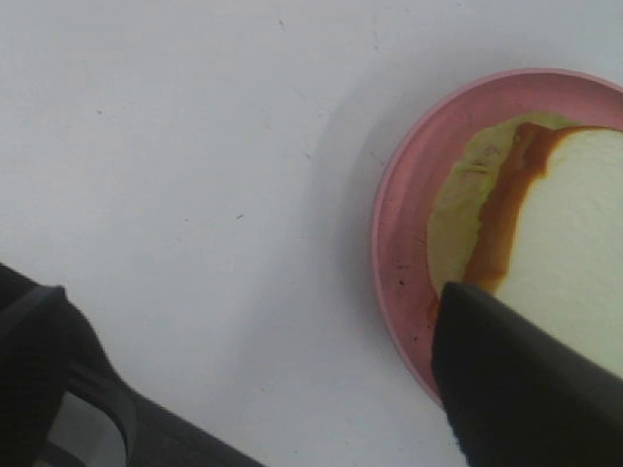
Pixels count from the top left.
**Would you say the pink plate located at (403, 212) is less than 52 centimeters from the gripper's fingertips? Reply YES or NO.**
YES.

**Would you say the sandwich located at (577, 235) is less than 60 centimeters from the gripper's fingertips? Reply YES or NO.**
YES.

